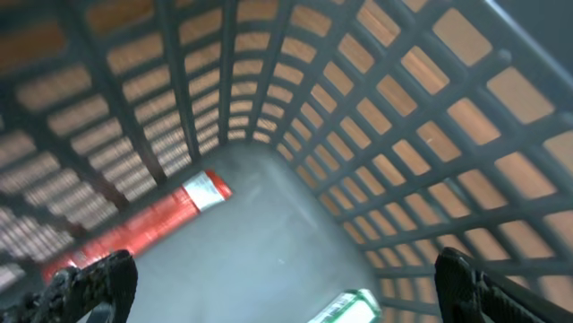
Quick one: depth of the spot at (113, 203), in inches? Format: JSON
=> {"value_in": 8.9}
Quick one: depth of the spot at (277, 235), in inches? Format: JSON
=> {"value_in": 11.1}
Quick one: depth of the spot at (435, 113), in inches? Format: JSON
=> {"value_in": 6.0}
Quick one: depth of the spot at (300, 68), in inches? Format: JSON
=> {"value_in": 7.8}
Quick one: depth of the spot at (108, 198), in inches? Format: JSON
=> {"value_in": 8.5}
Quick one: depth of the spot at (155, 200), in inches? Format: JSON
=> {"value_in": 10.1}
